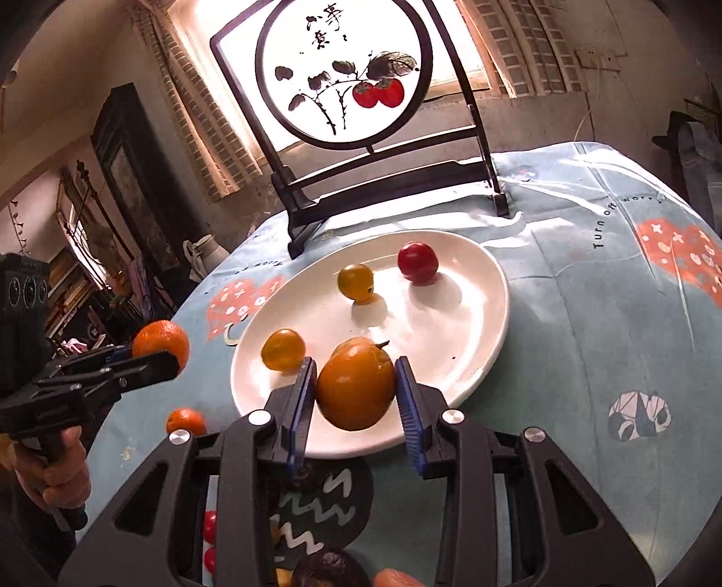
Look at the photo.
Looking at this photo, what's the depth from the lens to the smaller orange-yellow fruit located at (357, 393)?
10.0 centimeters, roughly.
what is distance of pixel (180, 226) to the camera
Looks like 132.8 centimeters.
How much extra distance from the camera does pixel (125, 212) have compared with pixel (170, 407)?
Pixel (125, 212) is 104.6 centimeters farther back.
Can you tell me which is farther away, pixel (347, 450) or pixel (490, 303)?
Looks like pixel (490, 303).
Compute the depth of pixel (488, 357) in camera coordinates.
14.3 centimeters, roughly.
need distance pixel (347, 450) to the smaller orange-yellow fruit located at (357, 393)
About 5.7 centimeters, straight-line.
